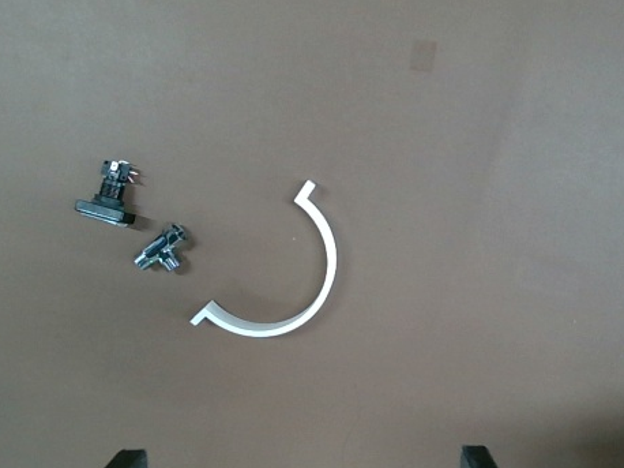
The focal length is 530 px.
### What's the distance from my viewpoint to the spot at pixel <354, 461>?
Roughly 581 mm from the viewpoint.

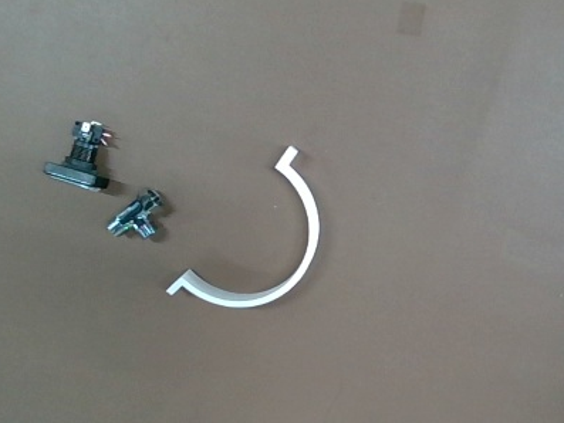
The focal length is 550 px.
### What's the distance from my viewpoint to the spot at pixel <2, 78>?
Roughly 590 mm from the viewpoint.

